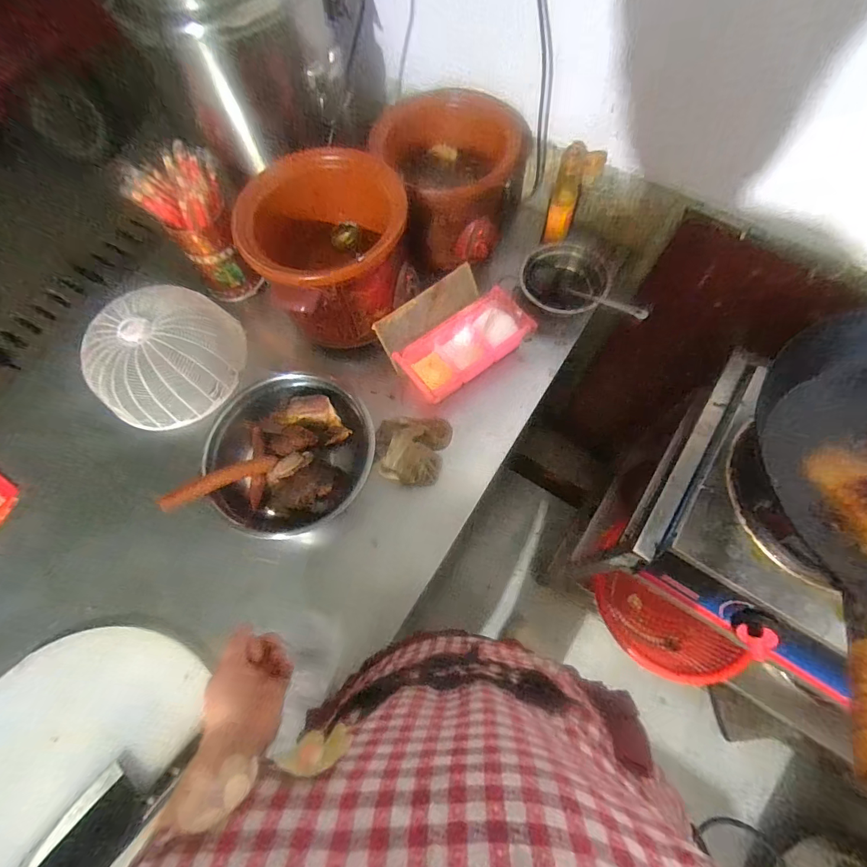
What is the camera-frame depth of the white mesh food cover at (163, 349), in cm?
68.7
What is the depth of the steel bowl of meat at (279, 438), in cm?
62.1
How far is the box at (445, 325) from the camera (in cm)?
70.2
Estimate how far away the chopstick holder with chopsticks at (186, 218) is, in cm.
71.8
